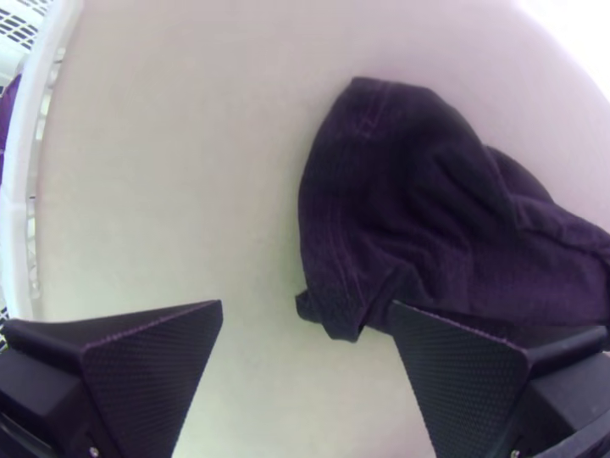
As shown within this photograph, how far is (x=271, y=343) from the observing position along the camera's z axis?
19.6 centimetres

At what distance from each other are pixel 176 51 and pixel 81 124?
0.266 feet

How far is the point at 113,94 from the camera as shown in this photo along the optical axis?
0.478 feet

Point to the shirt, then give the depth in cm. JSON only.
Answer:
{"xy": [391, 213], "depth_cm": 16.3}

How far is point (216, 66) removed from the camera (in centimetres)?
15.3

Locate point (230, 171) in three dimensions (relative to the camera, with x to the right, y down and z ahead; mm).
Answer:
(-45, -34, 168)

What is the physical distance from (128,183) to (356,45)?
170mm

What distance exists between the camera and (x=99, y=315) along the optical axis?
174 mm

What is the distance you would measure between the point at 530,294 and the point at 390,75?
7.00 inches

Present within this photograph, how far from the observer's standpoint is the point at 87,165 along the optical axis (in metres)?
0.153

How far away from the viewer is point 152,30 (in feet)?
0.459

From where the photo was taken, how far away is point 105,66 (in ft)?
0.459

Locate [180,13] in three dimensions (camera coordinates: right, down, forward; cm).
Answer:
(-8.1, -14.1, 14.0)

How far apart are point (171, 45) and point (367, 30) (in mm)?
127

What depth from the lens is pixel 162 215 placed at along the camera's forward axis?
16.7 centimetres

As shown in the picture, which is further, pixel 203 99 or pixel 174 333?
pixel 203 99

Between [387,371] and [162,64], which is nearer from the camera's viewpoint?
[162,64]

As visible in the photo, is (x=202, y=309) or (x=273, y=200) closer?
(x=202, y=309)
